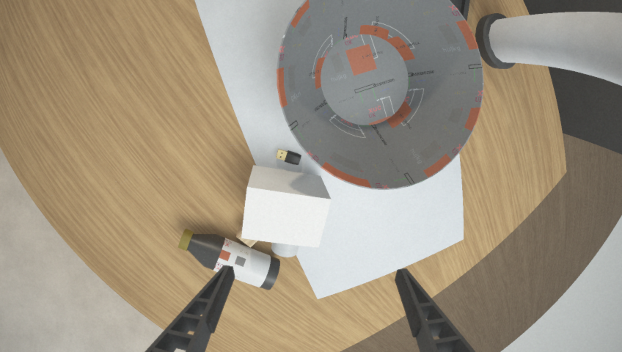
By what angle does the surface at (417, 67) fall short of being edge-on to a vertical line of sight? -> 31 degrees.
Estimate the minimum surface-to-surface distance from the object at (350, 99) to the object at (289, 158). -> 56 millimetres.
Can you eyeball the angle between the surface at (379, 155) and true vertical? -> 30 degrees.
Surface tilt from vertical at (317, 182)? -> 0 degrees.
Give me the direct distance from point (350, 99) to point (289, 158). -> 107 millimetres.
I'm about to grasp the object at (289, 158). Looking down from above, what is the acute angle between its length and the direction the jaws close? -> 19 degrees.
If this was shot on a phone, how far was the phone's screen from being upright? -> 69 degrees.
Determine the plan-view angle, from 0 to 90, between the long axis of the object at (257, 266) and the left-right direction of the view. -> 29 degrees.
